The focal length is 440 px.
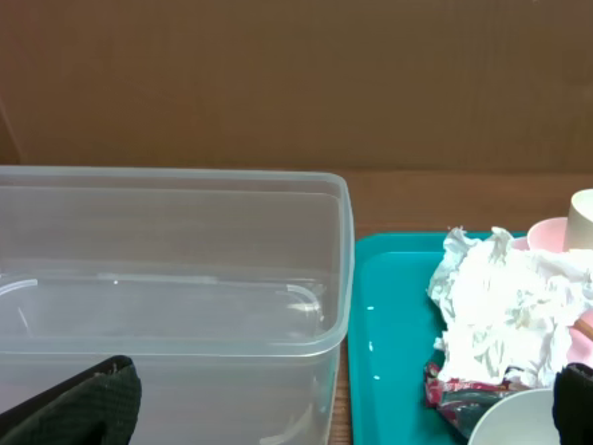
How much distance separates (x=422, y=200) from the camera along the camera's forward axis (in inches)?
20.26

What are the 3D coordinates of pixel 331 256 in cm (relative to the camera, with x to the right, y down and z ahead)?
(3.1, 2.9, 37.1)

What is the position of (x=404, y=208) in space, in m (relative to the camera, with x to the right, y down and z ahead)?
(0.128, -0.016, 0.500)

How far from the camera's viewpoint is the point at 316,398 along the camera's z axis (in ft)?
0.699

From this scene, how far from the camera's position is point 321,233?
0.359 metres

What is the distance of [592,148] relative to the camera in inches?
22.00

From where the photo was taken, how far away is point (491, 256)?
1.020ft

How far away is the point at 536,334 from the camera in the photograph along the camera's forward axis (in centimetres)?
25.7

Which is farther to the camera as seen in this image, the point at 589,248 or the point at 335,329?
the point at 589,248

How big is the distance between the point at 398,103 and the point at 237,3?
223 mm

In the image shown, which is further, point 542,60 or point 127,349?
point 542,60

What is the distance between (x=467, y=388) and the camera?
25.1 cm

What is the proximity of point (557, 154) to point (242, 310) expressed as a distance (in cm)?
48.5

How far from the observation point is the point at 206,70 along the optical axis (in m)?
0.550

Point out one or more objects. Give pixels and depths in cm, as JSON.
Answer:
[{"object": "brown cardboard wall", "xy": [320, 77], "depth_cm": 53.7}, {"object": "tub", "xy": [121, 279], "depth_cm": 40.2}, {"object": "napkin", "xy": [517, 312], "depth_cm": 26.7}]

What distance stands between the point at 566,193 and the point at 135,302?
0.506 metres

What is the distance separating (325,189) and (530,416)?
7.98 inches

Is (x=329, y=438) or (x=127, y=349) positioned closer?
(x=127, y=349)
